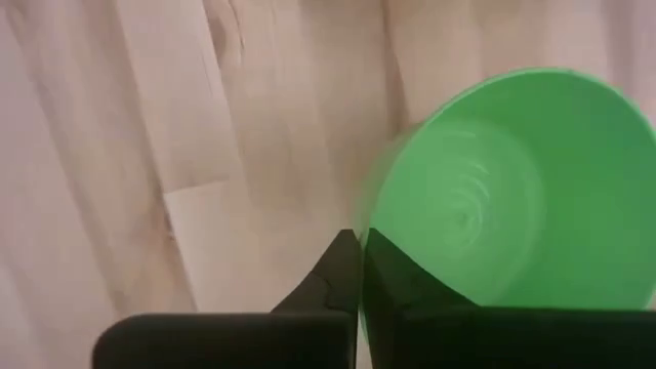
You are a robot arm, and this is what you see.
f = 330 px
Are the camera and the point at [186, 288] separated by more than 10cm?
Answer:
Yep
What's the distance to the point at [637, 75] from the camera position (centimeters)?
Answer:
18.9cm
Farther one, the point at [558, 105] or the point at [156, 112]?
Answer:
The point at [156, 112]
